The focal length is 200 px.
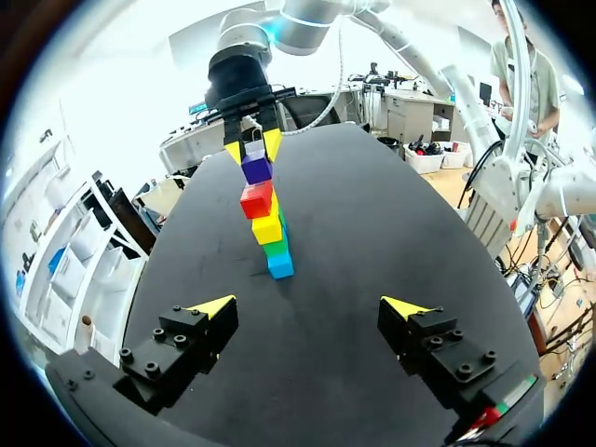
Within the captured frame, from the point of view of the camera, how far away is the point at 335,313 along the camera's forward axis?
0.749ft

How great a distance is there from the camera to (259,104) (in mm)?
224

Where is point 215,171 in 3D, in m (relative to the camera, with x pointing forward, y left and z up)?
(0.617, 0.320, 0.197)

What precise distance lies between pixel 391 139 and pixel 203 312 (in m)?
2.242

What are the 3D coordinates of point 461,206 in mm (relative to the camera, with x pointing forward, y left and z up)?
(1310, -1342, 187)

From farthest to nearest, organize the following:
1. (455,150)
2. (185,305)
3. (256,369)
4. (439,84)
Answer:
(455,150), (439,84), (185,305), (256,369)

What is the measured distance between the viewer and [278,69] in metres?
2.087

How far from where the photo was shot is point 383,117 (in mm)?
2063

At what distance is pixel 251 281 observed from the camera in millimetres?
282

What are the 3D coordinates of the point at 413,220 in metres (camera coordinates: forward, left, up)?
(0.315, -0.192, 0.014)

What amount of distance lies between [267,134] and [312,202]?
19.5 cm

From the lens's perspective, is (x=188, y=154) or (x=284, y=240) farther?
(x=188, y=154)

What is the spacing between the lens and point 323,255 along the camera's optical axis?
0.297m

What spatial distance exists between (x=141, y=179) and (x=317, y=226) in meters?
2.745

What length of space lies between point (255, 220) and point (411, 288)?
0.224 meters

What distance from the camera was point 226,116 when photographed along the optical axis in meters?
0.230

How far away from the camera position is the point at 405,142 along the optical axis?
174.3 centimetres

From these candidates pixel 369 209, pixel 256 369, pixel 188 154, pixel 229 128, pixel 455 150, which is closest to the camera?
pixel 256 369

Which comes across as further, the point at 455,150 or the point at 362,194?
the point at 455,150

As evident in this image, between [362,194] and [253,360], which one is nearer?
[253,360]

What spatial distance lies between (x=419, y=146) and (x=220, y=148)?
293.9 cm

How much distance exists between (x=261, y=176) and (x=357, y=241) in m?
0.177

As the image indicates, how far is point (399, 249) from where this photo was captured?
278 millimetres
